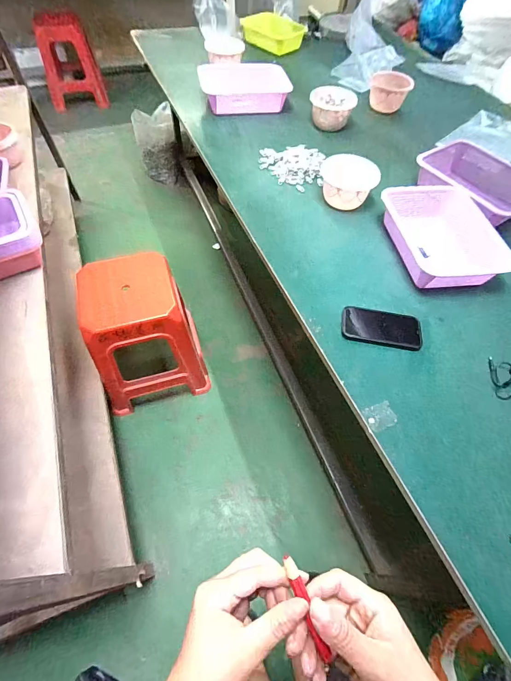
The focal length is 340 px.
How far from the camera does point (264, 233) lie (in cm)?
83.1

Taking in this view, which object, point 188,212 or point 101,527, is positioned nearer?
point 101,527

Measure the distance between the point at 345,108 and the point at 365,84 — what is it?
37.4 centimetres

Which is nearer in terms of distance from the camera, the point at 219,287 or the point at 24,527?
the point at 24,527

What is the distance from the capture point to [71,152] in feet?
6.70

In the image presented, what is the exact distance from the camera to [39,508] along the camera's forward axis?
59.0 cm

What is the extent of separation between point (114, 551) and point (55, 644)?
0.34 metres

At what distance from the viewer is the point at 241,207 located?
0.88 metres

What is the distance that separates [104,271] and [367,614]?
1.04 metres

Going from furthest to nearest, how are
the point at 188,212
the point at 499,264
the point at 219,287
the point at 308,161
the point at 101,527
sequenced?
the point at 188,212 → the point at 219,287 → the point at 308,161 → the point at 101,527 → the point at 499,264

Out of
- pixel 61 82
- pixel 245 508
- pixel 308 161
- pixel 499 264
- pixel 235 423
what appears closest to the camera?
pixel 499 264

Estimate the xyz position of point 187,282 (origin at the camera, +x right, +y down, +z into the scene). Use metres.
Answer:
(-0.317, -0.270, 1.581)

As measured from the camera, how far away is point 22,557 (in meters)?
0.55

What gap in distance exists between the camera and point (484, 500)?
528mm

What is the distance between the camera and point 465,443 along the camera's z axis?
1.889ft

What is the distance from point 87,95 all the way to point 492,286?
8.595 feet

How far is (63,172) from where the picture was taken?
1611 millimetres

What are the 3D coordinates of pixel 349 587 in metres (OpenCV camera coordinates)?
(0.068, 0.180, 0.249)

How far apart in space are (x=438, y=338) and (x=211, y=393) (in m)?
0.83

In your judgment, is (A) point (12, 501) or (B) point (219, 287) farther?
(B) point (219, 287)

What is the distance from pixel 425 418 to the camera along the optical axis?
59.7 centimetres

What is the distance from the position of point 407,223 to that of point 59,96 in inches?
95.77

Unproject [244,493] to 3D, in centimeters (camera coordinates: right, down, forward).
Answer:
(-3.7, 50.6, 112.5)
